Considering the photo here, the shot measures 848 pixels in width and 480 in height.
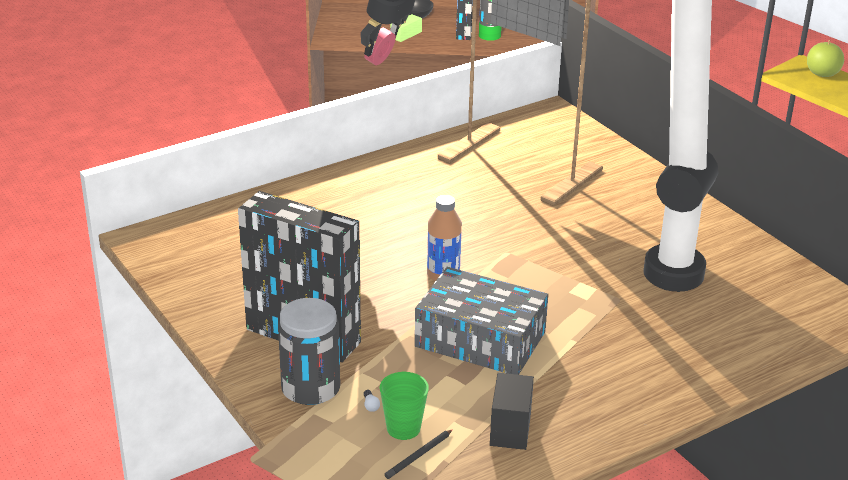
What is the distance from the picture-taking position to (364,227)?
233.6cm

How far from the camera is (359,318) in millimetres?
2040

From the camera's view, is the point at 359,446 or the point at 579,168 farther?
the point at 579,168

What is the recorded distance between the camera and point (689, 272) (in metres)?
2.178

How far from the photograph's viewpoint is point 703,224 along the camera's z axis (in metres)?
2.361

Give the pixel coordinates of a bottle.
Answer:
(443, 237)

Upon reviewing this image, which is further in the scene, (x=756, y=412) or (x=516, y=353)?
(x=756, y=412)

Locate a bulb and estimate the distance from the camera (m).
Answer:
[371, 401], 1.924 m

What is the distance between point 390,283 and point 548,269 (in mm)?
263

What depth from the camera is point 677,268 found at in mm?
2187

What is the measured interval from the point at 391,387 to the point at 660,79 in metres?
0.892

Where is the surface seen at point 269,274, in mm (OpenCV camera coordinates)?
(-228, 51, 2006)

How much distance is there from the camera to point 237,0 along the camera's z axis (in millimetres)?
4586

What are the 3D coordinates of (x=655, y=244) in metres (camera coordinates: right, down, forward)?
(0.393, 0.008, 2.306)

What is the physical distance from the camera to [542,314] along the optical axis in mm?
2053

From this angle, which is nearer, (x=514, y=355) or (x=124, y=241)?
(x=514, y=355)

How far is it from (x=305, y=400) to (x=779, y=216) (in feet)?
2.942

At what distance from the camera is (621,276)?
2.226 meters

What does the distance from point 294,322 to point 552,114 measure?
0.980 metres
